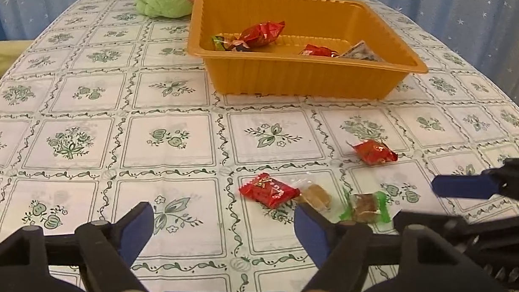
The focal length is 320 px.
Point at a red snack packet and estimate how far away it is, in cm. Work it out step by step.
Position in the image: (267, 191)
Endpoints: (262, 204), (275, 179)
Apparent size = √((275 - 262)² + (204 - 179)²) = 28 px
True size ≈ 2.2 cm
Distance = focal length · true size / apparent size = 320 · 2.2 / 28 = 25.1 cm
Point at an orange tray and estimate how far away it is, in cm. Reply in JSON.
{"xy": [335, 23], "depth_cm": 45.5}
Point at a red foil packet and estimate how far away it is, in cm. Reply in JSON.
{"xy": [373, 152], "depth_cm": 25.8}
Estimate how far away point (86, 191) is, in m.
0.238
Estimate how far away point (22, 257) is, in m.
0.075
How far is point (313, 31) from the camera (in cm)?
46.2
